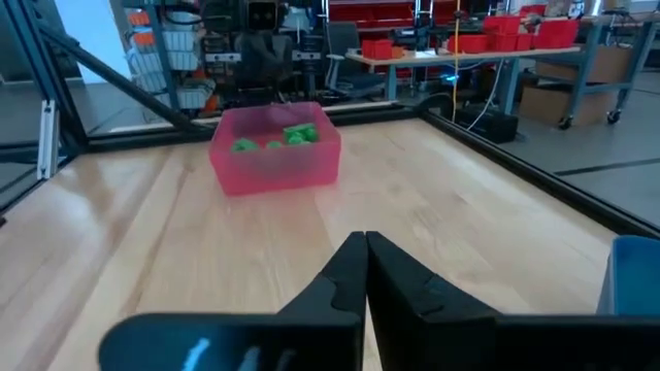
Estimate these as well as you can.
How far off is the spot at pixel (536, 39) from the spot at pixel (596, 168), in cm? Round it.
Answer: Roughly 108cm in a straight line.
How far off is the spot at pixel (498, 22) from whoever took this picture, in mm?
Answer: It's about 2522mm away.
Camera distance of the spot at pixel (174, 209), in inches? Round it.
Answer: Somewhere near 17in.
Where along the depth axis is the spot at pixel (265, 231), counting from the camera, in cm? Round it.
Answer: About 39cm.
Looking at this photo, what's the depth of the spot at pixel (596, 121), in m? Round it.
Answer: It's 3.19m away.
